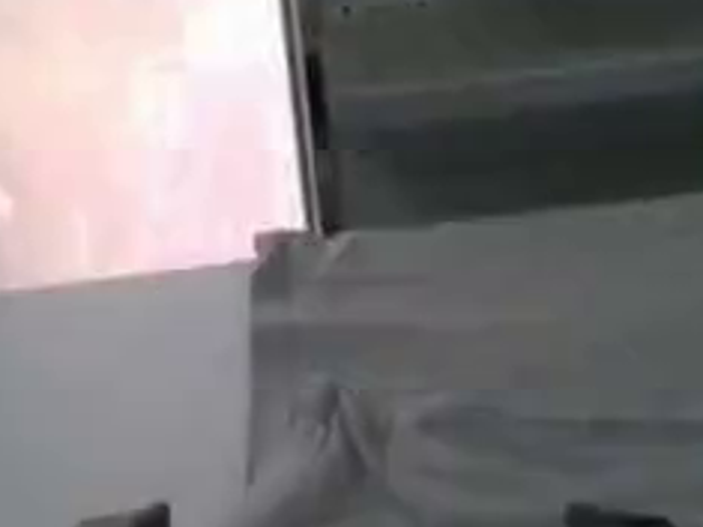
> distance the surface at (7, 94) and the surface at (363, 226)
0.62m
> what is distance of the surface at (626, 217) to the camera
0.48m
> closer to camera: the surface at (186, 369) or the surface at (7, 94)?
the surface at (186, 369)
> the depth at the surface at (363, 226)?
1.42m
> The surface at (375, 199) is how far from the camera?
1.41m
